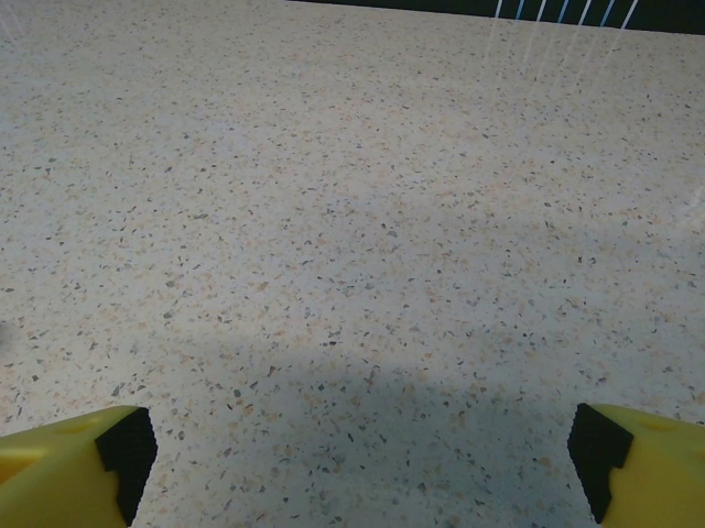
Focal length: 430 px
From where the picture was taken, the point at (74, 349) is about 18.0cm away.
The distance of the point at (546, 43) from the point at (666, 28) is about 11.3cm.
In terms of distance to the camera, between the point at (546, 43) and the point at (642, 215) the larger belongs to the point at (546, 43).
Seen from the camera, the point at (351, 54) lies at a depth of 33.9cm.
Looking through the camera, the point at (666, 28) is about 37.1cm away.
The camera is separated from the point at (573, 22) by 37.9cm.
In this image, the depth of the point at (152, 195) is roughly 23.7cm.
